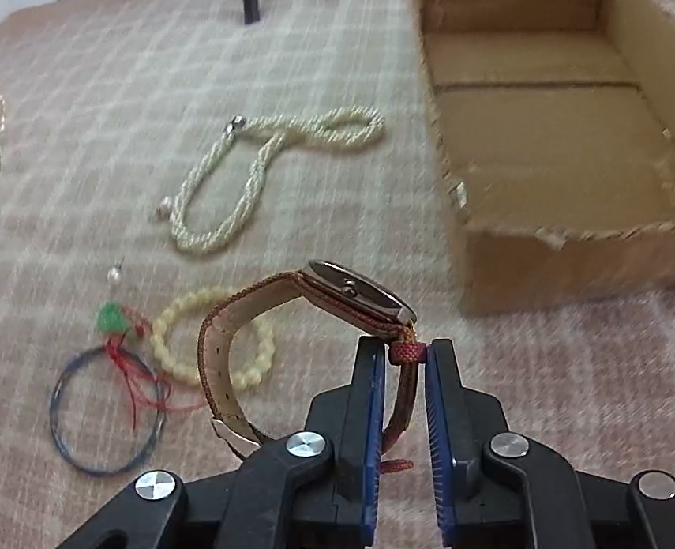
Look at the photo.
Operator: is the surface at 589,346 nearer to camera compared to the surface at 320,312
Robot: yes
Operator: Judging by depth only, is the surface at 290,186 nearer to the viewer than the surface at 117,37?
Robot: yes
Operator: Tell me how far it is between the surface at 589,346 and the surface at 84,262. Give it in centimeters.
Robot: 28.2 centimetres
